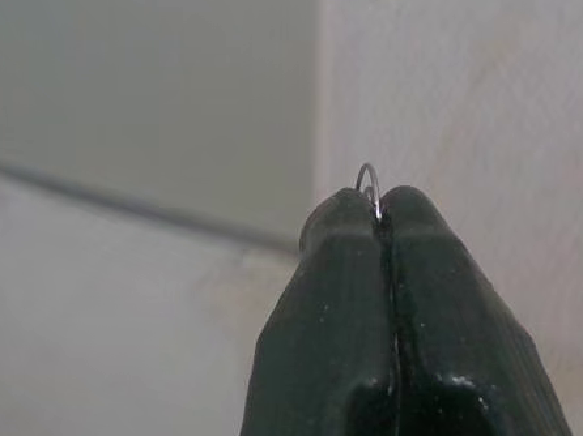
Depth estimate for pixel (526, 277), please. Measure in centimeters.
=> 18.0
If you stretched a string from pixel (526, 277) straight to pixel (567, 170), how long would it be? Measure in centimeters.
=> 4.1
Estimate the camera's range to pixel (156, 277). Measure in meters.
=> 0.278
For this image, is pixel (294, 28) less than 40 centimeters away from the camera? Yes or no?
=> Yes.
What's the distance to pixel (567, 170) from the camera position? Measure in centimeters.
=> 15.9
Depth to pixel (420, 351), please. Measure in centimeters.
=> 6.1
